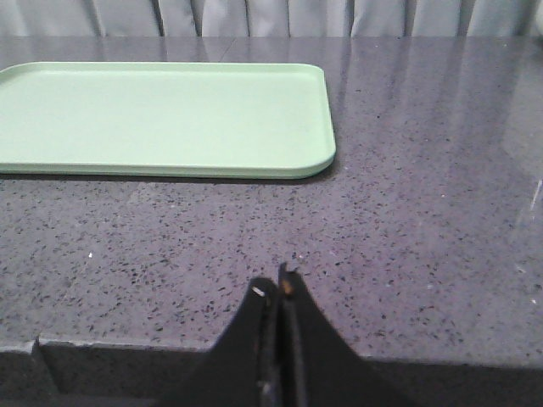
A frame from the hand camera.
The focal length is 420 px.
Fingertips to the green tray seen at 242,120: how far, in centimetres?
29.1 cm
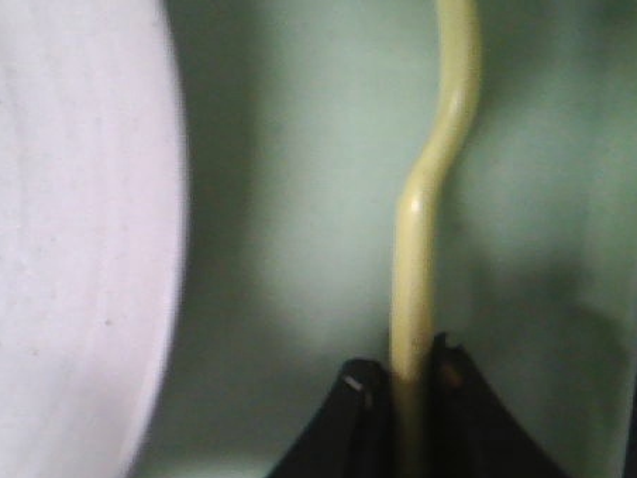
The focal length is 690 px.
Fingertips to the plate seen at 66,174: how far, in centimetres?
7.6 cm
